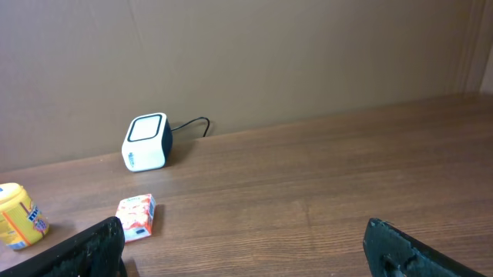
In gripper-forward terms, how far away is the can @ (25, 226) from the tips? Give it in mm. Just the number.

212

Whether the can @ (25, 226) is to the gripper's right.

no

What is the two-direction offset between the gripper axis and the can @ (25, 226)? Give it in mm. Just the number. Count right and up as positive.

(-335, -208)

